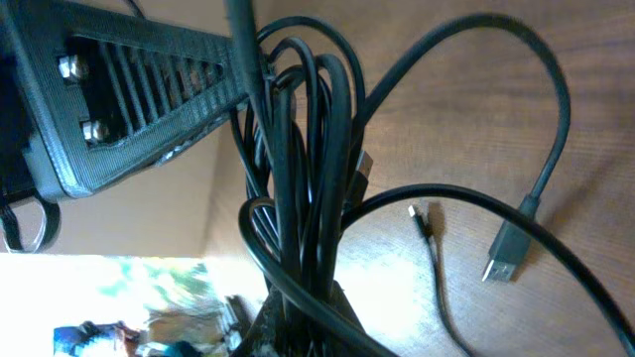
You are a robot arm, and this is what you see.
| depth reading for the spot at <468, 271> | 0.191 m. |
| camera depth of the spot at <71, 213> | 0.735 m. |
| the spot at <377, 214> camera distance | 0.269 m. |
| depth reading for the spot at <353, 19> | 0.340 m. |
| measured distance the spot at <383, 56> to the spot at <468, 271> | 0.194 m. |
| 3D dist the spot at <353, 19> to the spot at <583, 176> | 0.268 m. |
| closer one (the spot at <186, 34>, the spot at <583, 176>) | The spot at <186, 34>. |
